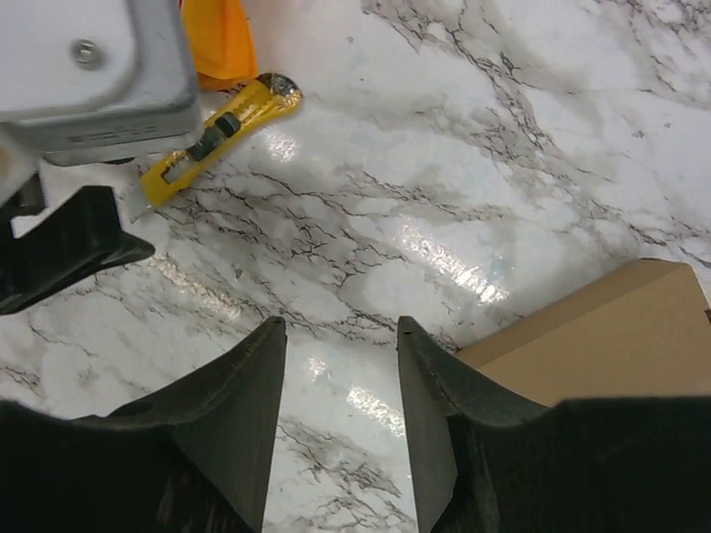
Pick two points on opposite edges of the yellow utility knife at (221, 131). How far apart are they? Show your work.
Real span ~ 14.6 cm
Edges: (126, 200), (292, 81)
Span in the image = sqrt((292 - 126)**2 + (200 - 81)**2) = 204 px
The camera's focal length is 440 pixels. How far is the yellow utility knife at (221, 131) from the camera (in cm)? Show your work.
Depth = focal length * real span / span in the image = 440 * 14.6 / 204 = 31.5 cm
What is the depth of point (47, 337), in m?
0.323
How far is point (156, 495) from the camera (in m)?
0.060
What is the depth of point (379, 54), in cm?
29.9
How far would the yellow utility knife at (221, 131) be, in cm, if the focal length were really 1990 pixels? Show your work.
Depth = focal length * real span / span in the image = 1990 * 14.6 / 204 = 142.4 cm
